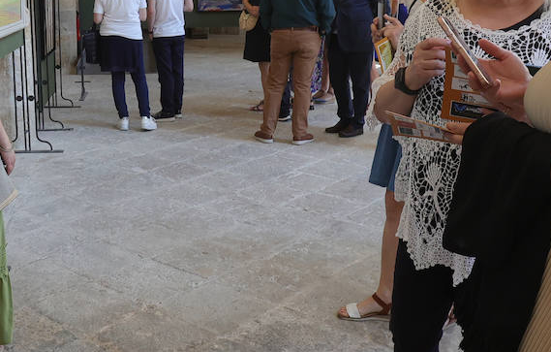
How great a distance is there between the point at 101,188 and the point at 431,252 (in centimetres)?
328

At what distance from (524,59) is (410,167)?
1.66 ft

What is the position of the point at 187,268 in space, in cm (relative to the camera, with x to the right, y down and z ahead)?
(-49, 49, 365)

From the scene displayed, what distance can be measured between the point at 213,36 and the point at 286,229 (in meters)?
11.7

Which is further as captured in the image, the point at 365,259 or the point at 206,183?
the point at 206,183

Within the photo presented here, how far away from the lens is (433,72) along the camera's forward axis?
6.01 feet

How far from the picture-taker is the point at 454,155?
6.65 feet

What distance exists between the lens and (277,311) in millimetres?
3279

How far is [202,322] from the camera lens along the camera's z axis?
3126 mm

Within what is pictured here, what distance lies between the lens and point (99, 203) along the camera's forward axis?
4.54 metres

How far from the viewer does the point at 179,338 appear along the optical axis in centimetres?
297

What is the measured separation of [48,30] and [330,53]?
3.64 meters

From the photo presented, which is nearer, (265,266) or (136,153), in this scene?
(265,266)

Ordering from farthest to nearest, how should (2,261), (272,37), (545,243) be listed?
(272,37)
(2,261)
(545,243)

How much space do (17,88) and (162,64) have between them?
1.60 m

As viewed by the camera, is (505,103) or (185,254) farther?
(185,254)

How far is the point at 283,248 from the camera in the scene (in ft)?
13.1

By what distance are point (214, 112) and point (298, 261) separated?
393cm

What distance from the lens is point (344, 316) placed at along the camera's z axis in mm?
3250

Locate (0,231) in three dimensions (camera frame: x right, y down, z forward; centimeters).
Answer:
(-108, 22, 255)

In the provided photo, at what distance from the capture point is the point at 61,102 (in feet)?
26.0

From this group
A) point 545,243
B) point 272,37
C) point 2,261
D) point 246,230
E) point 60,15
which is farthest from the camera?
point 60,15

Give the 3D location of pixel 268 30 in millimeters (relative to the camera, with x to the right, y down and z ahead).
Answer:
(-75, -1408, 6438)
